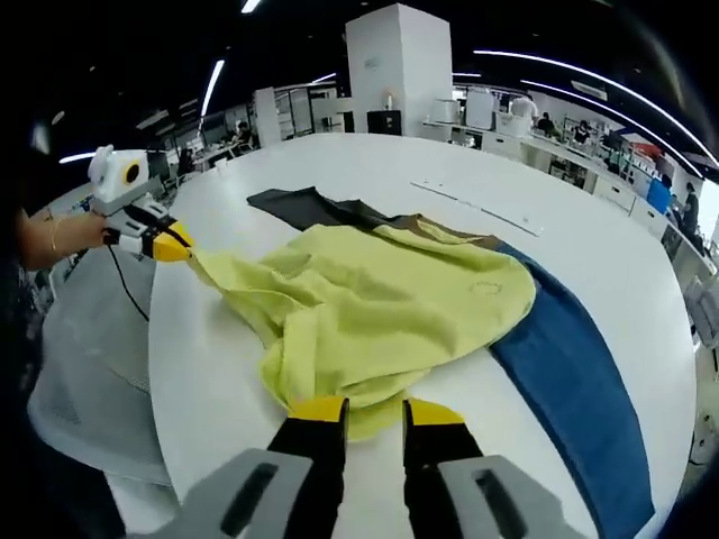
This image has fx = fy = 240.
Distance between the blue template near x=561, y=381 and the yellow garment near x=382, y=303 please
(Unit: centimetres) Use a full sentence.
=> Measured in 3D, the distance from the blue template near x=561, y=381 to the yellow garment near x=382, y=303 is 18.2 cm.
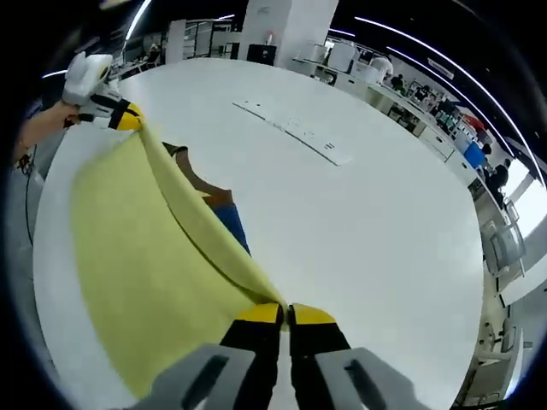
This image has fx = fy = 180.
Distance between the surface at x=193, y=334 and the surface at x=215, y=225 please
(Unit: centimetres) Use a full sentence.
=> Measured in 3D, the distance from the surface at x=193, y=334 to the surface at x=215, y=225 is 9.1 cm.
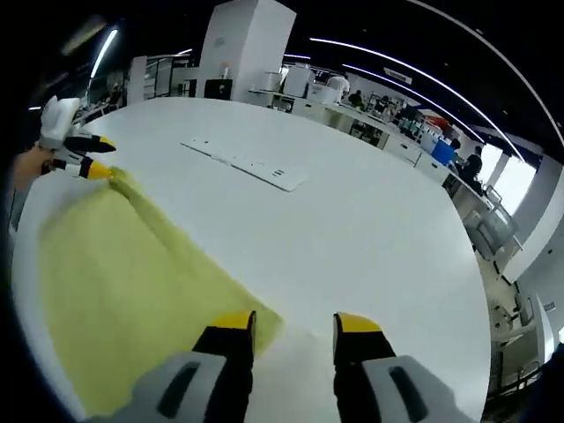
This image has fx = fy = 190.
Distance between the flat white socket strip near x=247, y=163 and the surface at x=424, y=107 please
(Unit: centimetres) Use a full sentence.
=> Measured in 3D, the distance from the flat white socket strip near x=247, y=163 to the surface at x=424, y=107 is 644.8 cm.
